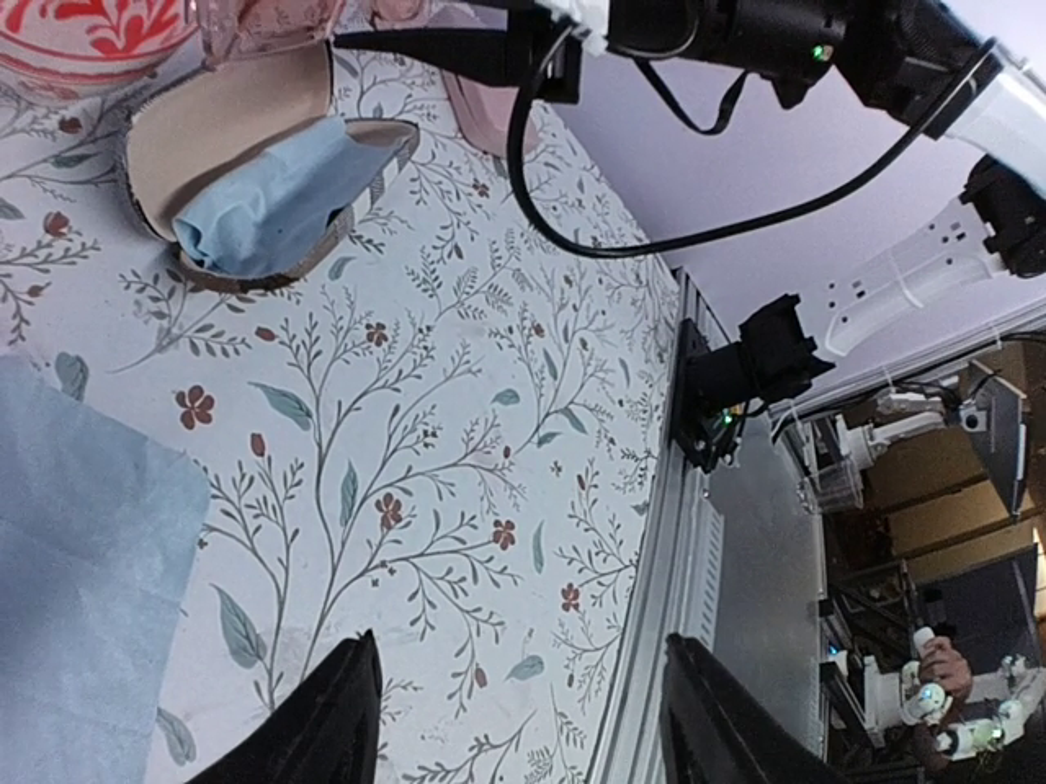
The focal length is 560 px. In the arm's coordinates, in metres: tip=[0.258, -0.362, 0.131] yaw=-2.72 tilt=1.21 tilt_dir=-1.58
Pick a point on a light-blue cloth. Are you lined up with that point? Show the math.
Light-blue cloth: at (255, 221)
Where the gripper would land if it went straight down: (251, 659)
Offset right in the picture ≈ -0.049 m
Offset up in the picture ≈ 0.169 m
Picture right, in the arm's axes = (cos(yaw), sin(yaw)) = (cos(-2.72), sin(-2.72)) = (-0.912, -0.409)
Picture up, in the arm's axes = (-sin(yaw), cos(yaw)) = (0.409, -0.912)
Move = offset right × picture right + offset up × picture up = -0.049 × (-0.912, -0.409) + 0.169 × (0.409, -0.912) = (0.114, -0.134) m
Target = tip + move = (0.258, -0.362) + (0.114, -0.134) = (0.372, -0.496) m
Distance to move = √(0.114² + (-0.134)²) = 0.176 m
Lined up (within 0.02 m)? 0.176 ≥ 0.02, so no
